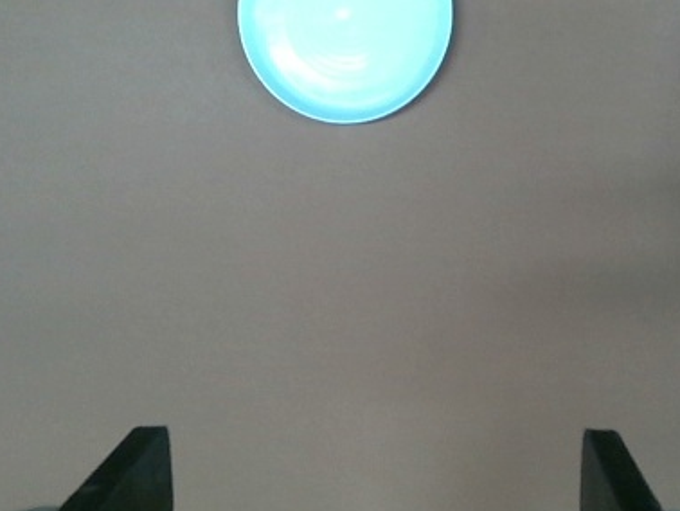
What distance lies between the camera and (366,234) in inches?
25.20

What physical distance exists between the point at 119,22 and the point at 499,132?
0.354 m

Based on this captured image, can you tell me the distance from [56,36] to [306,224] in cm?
28.2

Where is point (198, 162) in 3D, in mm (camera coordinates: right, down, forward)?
(-127, -86, 651)

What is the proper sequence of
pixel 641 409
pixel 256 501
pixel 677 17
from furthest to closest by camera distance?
pixel 256 501 → pixel 641 409 → pixel 677 17

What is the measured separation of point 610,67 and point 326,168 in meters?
0.267

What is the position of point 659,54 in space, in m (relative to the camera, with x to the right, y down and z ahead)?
(0.277, -0.174, 0.567)

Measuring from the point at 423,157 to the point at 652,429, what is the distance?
1.090ft

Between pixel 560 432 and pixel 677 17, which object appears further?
pixel 560 432

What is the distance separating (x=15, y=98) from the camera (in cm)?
66.6

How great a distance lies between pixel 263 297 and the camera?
0.668m

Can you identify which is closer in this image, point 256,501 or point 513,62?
point 513,62

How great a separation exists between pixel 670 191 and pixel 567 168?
0.094 m

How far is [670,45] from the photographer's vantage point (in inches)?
22.21

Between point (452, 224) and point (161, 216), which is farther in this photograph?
point (161, 216)

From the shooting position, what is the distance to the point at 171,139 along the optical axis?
65.1 centimetres

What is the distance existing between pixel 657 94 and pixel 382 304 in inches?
12.22

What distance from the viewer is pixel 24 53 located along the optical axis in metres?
0.656

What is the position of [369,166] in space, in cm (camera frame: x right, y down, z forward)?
(2.8, -8.1, 62.7)

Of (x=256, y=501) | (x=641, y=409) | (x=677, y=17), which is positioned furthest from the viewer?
(x=256, y=501)

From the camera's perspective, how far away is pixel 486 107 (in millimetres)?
600

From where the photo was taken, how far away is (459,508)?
68.0 centimetres

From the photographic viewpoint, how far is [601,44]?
0.573 metres
